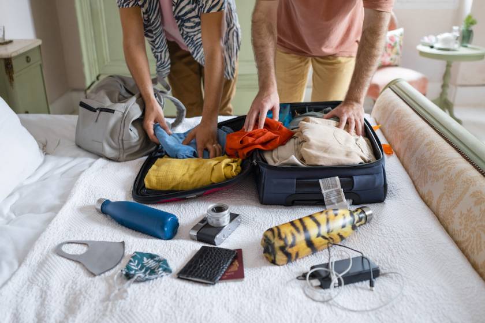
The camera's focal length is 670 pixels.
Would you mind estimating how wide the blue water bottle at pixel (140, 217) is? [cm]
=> Maybe 6.8cm.
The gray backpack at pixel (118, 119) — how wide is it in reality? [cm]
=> I'd put it at 27.5cm.
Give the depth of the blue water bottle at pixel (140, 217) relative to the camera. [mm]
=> I'd say 1749mm.
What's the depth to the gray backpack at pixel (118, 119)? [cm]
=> 214.3cm or so.
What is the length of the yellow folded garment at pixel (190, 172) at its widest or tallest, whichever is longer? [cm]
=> It measures roughly 27.3cm.
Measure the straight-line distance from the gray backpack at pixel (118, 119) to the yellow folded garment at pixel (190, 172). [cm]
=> 36.7cm or so.
